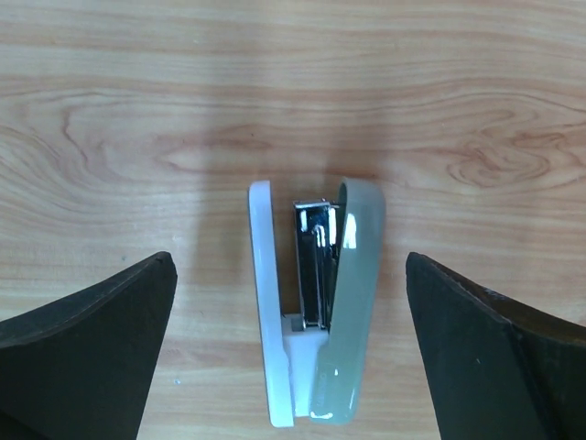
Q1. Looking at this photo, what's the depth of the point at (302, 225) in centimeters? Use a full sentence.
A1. The camera's distance to the point at (302, 225) comes out to 15.7 cm.

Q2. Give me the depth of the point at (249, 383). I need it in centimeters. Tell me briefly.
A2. The depth of the point at (249, 383) is 18.9 cm.

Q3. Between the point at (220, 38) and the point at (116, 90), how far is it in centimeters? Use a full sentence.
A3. The straight-line distance between the point at (116, 90) and the point at (220, 38) is 4.9 cm.

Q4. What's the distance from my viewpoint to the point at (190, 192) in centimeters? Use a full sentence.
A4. The point at (190, 192) has a depth from the camera of 17.3 cm.

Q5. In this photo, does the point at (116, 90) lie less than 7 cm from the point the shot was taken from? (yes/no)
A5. No

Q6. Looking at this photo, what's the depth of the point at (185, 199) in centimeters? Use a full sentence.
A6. The camera's distance to the point at (185, 199) comes out to 17.3 cm.

